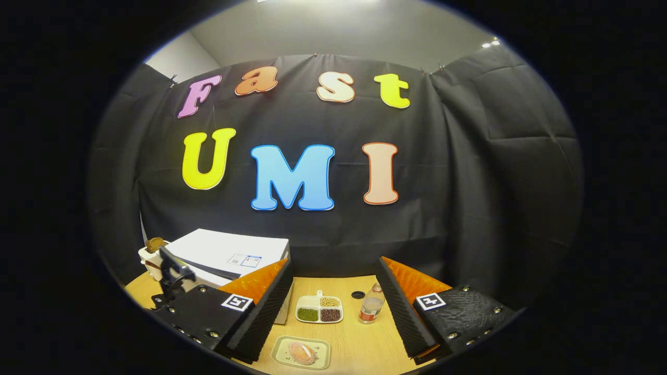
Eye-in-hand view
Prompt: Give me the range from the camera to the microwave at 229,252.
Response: 38.8 centimetres.

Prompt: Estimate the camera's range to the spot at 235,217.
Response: 60.0 centimetres.

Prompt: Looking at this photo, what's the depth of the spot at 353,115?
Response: 64.9 centimetres.

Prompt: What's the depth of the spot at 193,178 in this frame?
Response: 55.6 centimetres.

